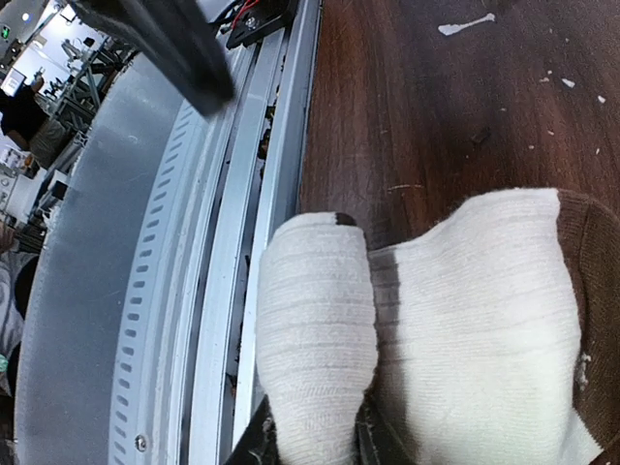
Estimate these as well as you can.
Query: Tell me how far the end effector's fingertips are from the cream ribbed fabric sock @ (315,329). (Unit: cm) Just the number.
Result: 3.3
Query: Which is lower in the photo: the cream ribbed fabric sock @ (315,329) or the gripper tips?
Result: the gripper tips
